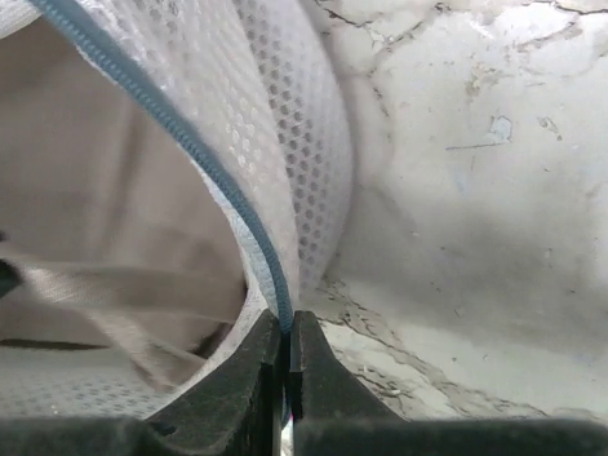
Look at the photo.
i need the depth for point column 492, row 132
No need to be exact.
0.16 metres.
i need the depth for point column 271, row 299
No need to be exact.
0.13 metres.
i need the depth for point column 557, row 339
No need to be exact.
0.16 metres.
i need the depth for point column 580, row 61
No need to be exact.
0.14 metres.
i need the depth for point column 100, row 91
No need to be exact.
0.21 metres.
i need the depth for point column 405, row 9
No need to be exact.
0.17 metres.
